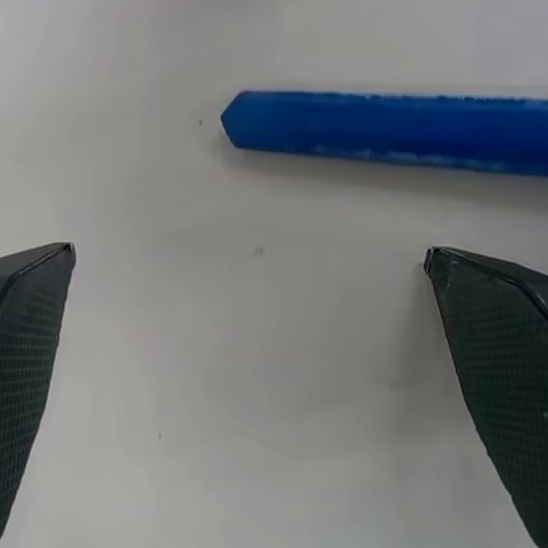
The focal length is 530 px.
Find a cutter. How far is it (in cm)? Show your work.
Pixel: (432, 137)
Edges: (432, 164), (434, 96)
Size in pixels = sqrt((434 - 432)^2 + (164 - 96)^2) = 68 px
Actual size: about 1.3 cm
Depth = focal length * actual size / size in pixels = 530 * 1.3 / 68 = 10.1 cm
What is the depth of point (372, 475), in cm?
8.8
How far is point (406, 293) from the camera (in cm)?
10.1
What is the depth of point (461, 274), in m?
0.088
